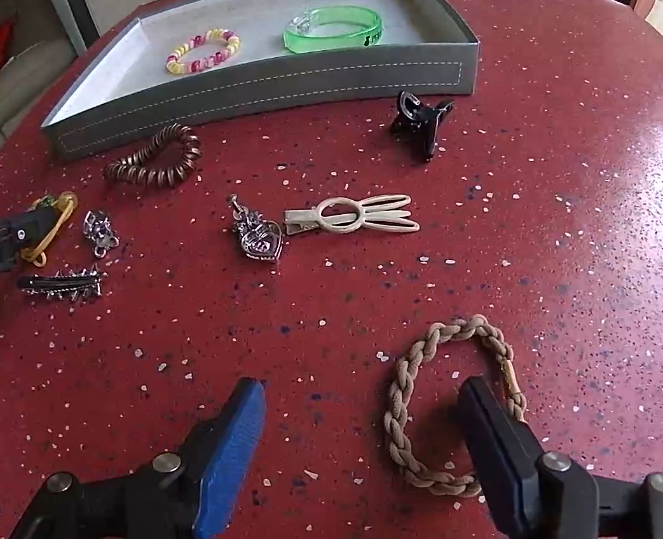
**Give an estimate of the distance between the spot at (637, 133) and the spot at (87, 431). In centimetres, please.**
34.2 cm.

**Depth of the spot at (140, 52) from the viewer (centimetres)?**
32.6 cm.

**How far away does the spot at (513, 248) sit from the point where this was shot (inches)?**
5.9 in.

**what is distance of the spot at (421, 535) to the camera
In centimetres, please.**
9.8 cm.

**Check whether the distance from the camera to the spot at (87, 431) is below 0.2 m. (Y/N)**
Y.

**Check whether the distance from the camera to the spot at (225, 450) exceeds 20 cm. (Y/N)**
N.

